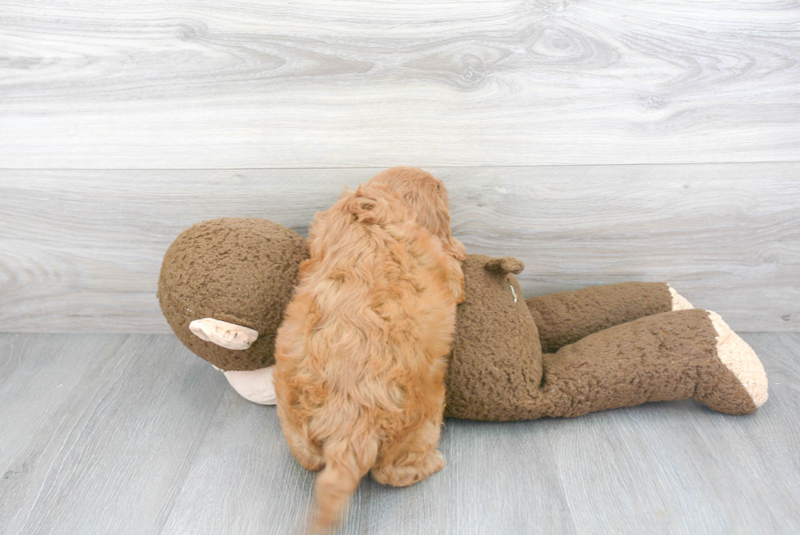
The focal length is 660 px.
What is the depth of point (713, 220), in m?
0.759
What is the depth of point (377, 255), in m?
0.581
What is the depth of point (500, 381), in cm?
63.4
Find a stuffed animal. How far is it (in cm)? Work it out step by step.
Pixel: (489, 332)
Opposite edges: (158, 287), (762, 373)
Size in pixels = √((762 − 158)² + (373 − 287)²) = 610 px
Real size ≈ 60.0 cm
Depth = focal length × real size / size in pixels = 660 × 60.0 / 610 = 64.9 cm
